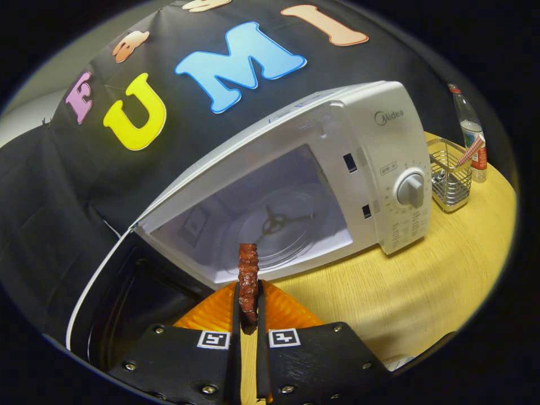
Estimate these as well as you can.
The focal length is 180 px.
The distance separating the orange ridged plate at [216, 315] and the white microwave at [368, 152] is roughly 17 centimetres.
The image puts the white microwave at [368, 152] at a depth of 13 centimetres.
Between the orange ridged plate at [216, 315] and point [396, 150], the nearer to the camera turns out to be the orange ridged plate at [216, 315].
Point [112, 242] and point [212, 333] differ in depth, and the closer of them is point [212, 333].
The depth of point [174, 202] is 19 centimetres.
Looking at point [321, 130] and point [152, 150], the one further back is point [152, 150].
